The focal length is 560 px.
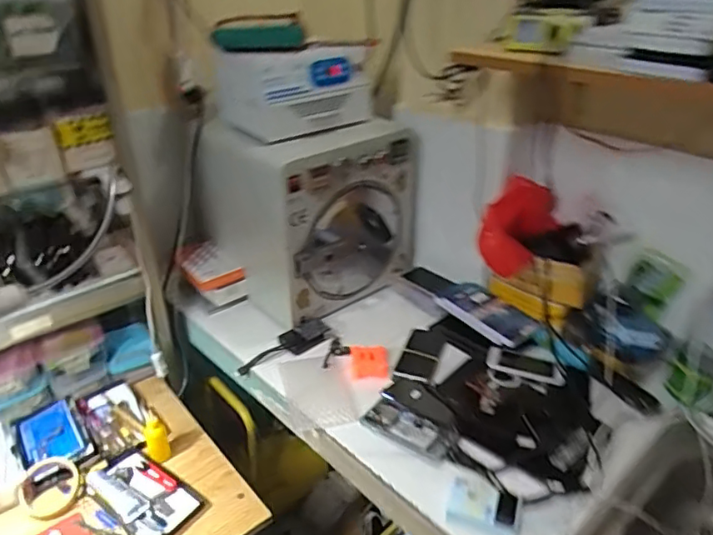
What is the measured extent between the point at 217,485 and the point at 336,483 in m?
0.588

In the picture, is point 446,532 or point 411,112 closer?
point 446,532

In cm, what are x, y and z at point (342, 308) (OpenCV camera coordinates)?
(-3.0, 9.0, 121.9)

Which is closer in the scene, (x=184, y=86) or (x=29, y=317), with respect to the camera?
(x=29, y=317)

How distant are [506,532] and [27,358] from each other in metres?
0.890

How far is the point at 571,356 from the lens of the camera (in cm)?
101.4

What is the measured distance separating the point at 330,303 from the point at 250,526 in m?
0.470

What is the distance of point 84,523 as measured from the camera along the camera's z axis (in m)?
0.845

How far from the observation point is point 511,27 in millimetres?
827

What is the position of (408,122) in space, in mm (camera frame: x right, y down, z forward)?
(107, -298, 1144)

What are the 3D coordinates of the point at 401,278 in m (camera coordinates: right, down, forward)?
(0.105, 0.026, 1.291)

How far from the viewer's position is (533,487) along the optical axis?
817 millimetres

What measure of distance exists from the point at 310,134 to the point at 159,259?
54.3 centimetres

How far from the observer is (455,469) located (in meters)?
0.848

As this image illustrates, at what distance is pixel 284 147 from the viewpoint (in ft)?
3.462

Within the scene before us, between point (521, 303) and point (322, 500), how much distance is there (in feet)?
2.471

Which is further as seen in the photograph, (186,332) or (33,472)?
(186,332)

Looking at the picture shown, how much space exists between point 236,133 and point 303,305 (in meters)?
0.363

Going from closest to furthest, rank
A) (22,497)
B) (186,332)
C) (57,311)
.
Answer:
(22,497), (57,311), (186,332)

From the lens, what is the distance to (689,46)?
59.5cm

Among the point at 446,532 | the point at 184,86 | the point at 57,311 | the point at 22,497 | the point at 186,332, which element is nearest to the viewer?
the point at 446,532

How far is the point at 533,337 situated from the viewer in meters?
1.066

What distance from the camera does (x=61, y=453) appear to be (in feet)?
3.076
